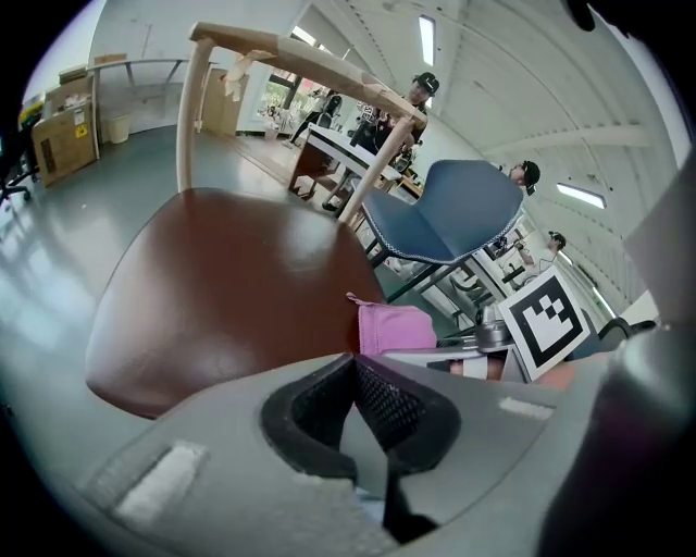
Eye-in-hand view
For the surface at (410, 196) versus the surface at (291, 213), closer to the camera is the surface at (291, 213).
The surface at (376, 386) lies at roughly 77 millimeters from the camera.
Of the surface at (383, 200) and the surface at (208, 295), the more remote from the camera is the surface at (383, 200).
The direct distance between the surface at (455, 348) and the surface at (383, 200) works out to 558 millimeters.
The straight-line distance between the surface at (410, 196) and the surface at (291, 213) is 5156 millimeters.
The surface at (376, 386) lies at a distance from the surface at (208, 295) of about 183 millimeters.
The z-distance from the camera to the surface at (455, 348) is 132 millimeters.
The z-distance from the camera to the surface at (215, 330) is 132 millimeters.
